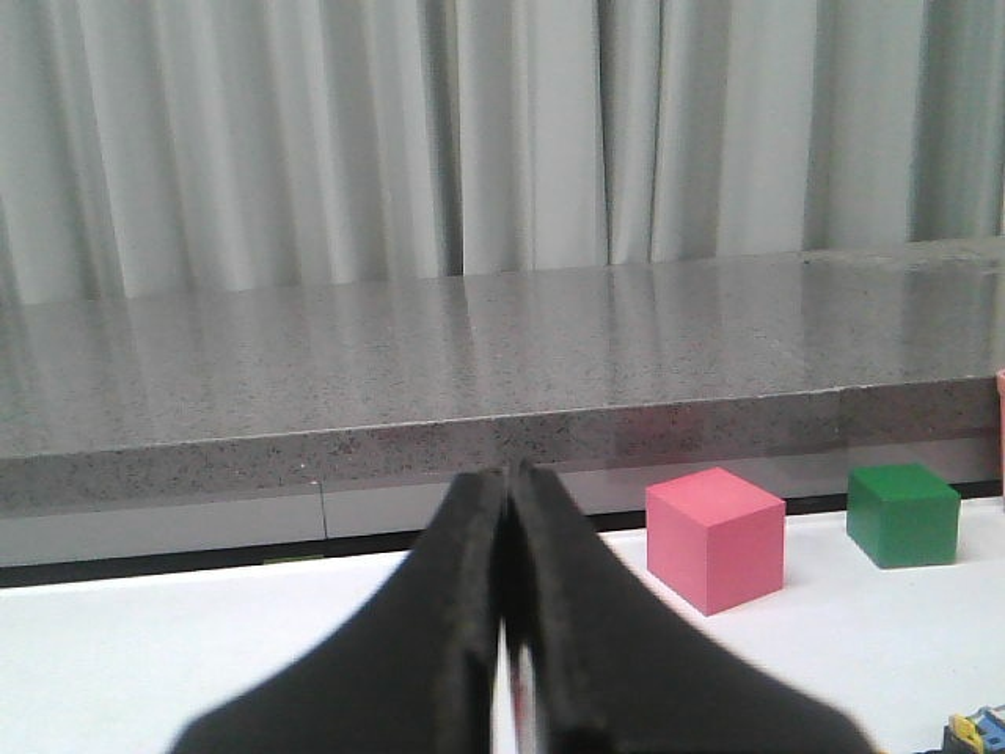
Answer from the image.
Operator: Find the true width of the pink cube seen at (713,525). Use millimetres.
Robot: 82
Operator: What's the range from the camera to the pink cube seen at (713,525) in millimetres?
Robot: 445
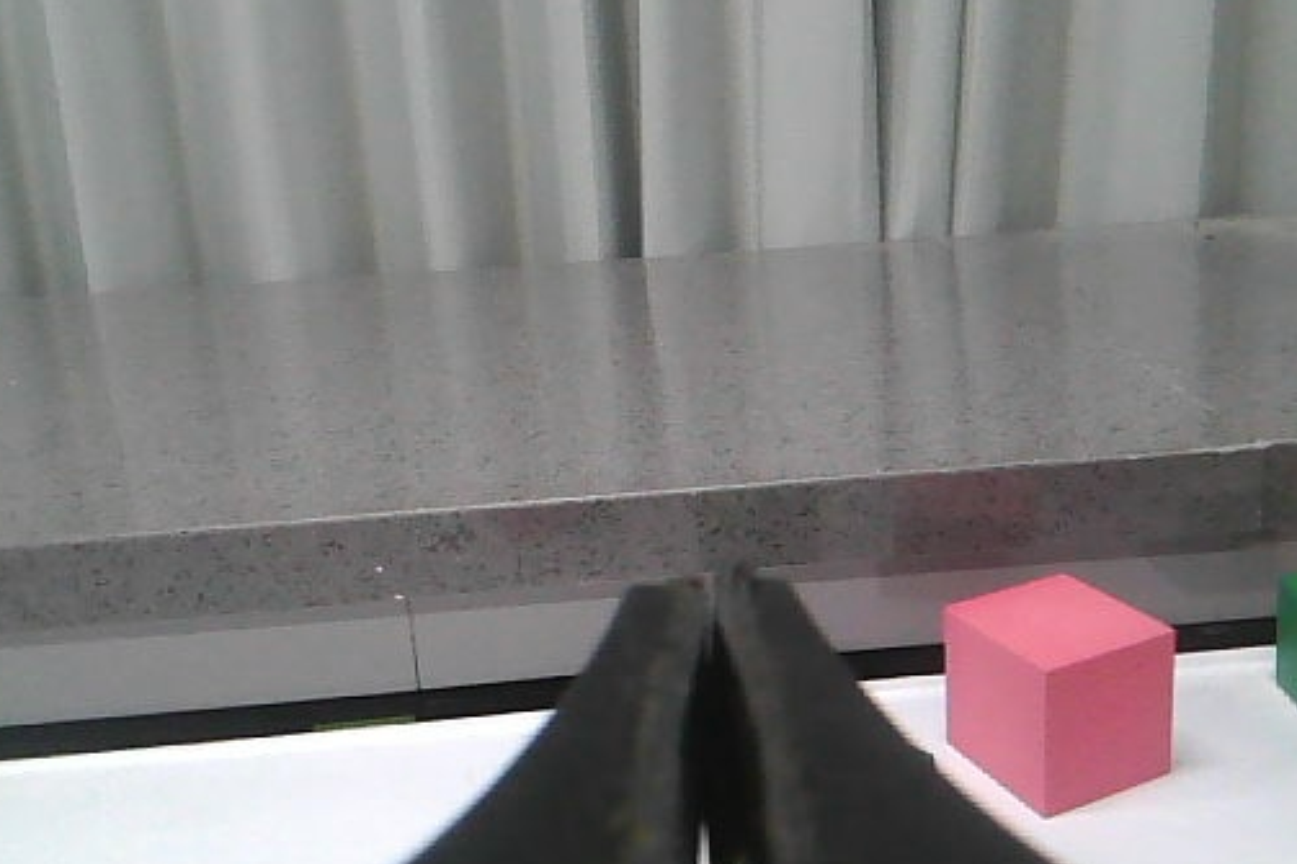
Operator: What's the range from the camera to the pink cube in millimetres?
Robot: 445
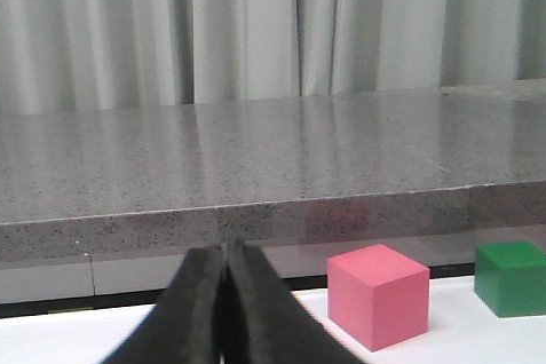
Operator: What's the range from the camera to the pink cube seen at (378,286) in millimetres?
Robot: 446
